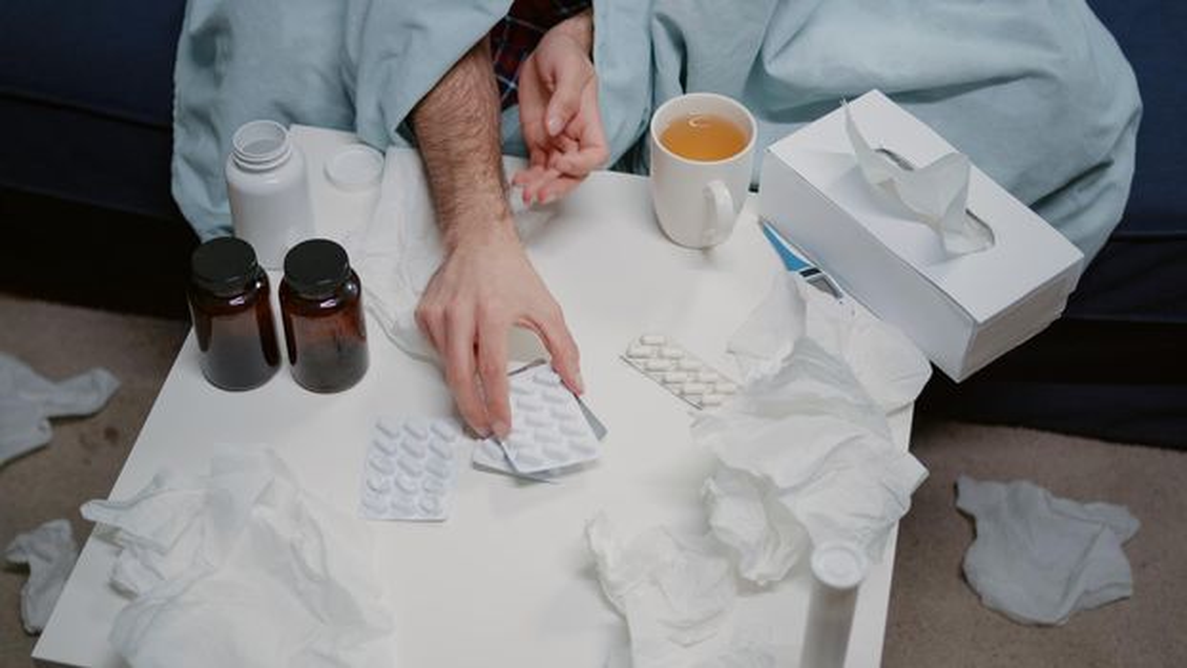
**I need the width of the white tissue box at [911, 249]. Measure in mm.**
121 millimeters

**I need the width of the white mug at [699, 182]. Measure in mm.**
69 millimeters

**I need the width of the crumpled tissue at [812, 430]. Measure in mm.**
150 millimeters

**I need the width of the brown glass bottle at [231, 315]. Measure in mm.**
53 millimeters

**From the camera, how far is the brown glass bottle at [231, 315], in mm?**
1538 millimeters

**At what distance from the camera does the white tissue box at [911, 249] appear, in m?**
1.604 meters

